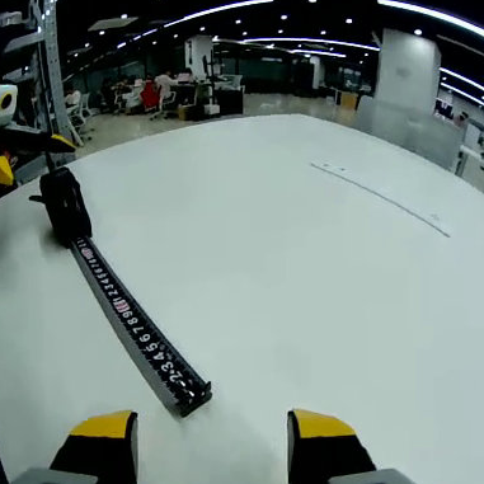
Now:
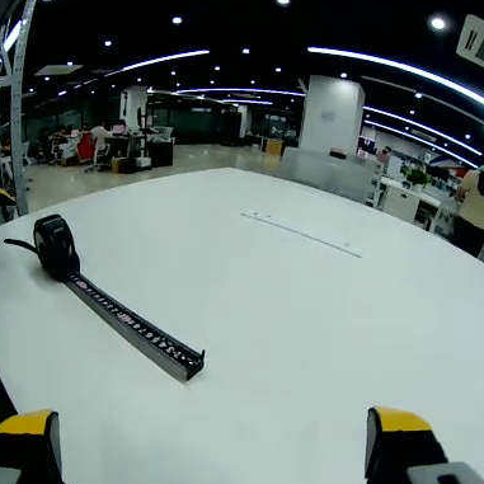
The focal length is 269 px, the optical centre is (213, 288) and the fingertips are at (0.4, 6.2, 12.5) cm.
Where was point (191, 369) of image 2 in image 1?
[190, 403]
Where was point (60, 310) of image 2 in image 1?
[61, 285]
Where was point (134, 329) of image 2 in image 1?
[127, 326]
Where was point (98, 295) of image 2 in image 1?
[101, 269]
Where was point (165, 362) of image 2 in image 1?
[158, 385]
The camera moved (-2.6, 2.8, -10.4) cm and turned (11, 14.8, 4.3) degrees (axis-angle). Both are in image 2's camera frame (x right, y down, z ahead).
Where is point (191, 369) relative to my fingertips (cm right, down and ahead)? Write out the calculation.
Same point in image 1: (190, 403)
Lens distortion: small
Corrected for the turn = (190, 403) rotated by (-11, -14.8, -4.3) degrees = (122, 484)
Parallax in y = 484 − 369 = 115 px
Pixels from centre = 484 − 288 = 196 px
Depth = (focal length × move down − pixels from centre × move ahead) / parallax = (269 × 2.8 − 196 × (-10.4)) / 115 = (753.2 − (-2038.4)) / 115 = 2791.6 / 115 = 24.3 cm
Right of the camera ≈ -2.0 cm
Down from the camera ≈ 7.6 cm
Offset = (right, down, depth) − fingertips = (-2.0, 7.6, 24.3) − (0.4, 6.2, 12.5) = (-2.4, 1.4, 11.8) cm
Between the fingers? no
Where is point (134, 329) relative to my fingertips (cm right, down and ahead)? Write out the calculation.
Same point in image 1: (127, 326)
Lens distortion: small
Corrected for the turn = (127, 326) rotated by (-11, -14.8, -4.3) degrees = (40, 401)
Parallax in x = 40 − 134 = -94 px
Pixels from centre = 40 − 213 = -173 px
Depth = (focal length × move right − pixels from centre × move ahead) / parallax = (269 × (-2.6) − (-173) × (-10.4)) / (-94) = (-699.4 − 1799.2) / (-94) = -2498.6 / (-94) = 26.6 cm
Right of the camera ≈ -8.1 cm
Down from the camera ≈ 4.2 cm
Offset = (right, down, depth) − fingertips = (-8.1, 4.2, 26.6) − (0.4, 6.2, 12.5) = (-8.5, -2.0, 14.1) cm
Between the fingers? no
